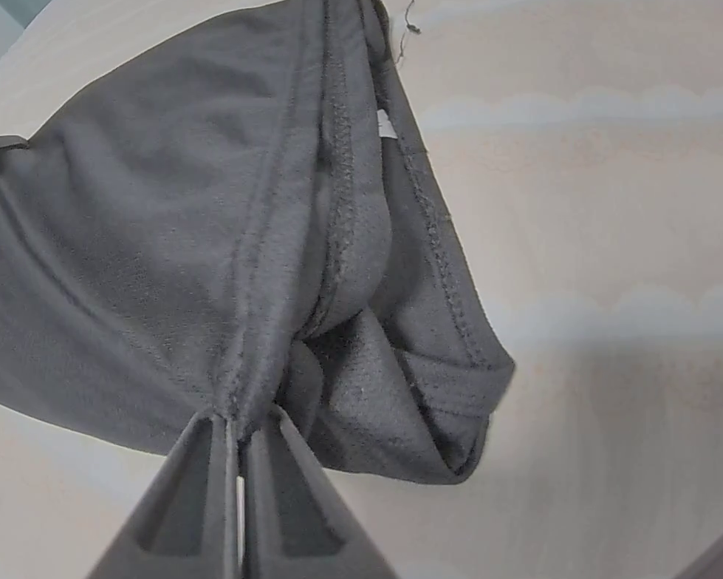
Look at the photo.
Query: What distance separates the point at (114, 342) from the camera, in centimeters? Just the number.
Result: 12.3
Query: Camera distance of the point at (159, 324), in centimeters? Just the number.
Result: 12.0
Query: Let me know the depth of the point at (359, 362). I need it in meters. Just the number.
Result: 0.108
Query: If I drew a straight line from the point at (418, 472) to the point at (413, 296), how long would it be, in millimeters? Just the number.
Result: 49
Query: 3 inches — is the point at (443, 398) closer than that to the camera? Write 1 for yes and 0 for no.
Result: 0
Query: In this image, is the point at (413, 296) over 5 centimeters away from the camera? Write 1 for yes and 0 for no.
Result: 1
